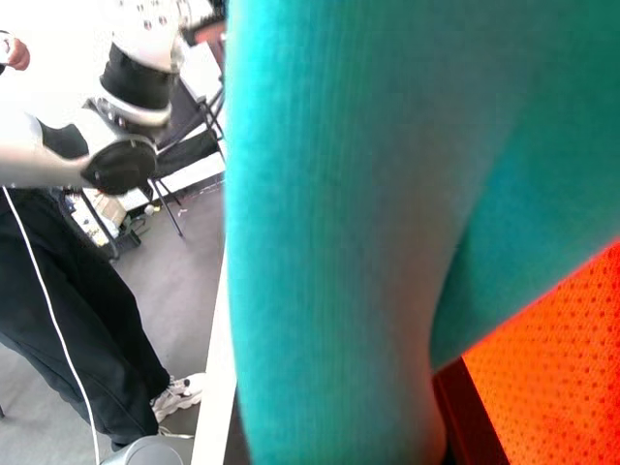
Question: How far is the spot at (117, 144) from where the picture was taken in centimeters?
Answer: 32.3cm

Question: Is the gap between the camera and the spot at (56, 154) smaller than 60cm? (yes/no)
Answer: Yes

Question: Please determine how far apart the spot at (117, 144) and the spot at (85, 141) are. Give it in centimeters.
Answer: 2.5cm

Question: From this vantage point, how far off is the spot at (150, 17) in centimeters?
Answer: 27.0cm

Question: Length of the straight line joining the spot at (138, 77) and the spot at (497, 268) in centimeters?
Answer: 30.7cm

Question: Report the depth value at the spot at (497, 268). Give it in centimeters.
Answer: 6.2cm

